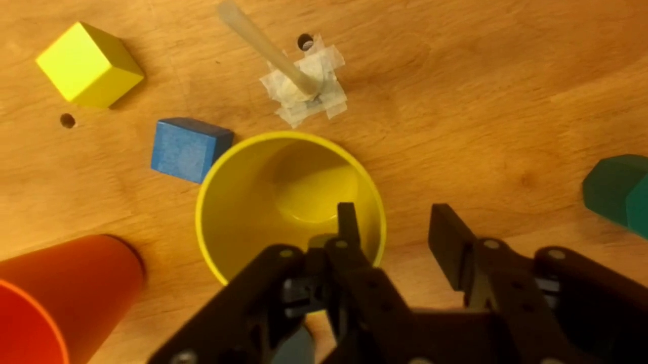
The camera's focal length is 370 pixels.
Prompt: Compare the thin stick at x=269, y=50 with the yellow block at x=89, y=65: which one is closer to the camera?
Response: The thin stick.

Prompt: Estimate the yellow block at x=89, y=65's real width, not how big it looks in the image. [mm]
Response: About 45 mm.

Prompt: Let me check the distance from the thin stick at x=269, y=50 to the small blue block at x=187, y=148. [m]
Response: 0.081 m or so.

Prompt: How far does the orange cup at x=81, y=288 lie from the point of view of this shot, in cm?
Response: 19.5 cm or so.

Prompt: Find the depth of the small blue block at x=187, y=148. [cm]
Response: That's 20.3 cm.

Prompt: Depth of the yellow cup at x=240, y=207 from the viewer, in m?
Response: It's 0.188 m away.

